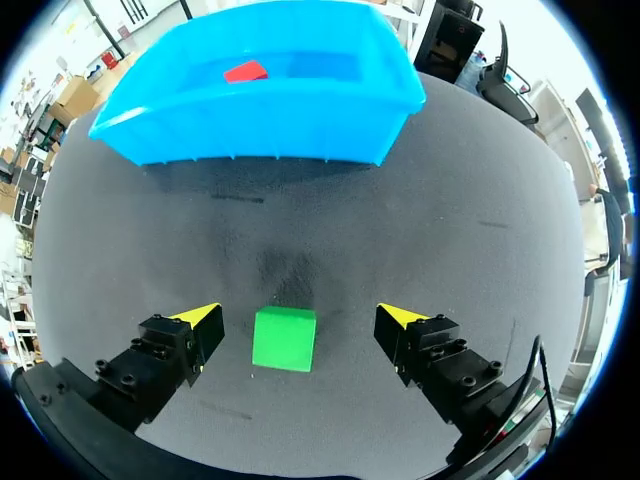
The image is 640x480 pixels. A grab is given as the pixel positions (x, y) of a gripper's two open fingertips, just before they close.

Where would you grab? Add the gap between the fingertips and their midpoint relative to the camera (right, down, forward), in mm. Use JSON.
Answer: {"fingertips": [[244, 325], [334, 336]], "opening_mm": 52, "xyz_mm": [-11, 55, 109]}

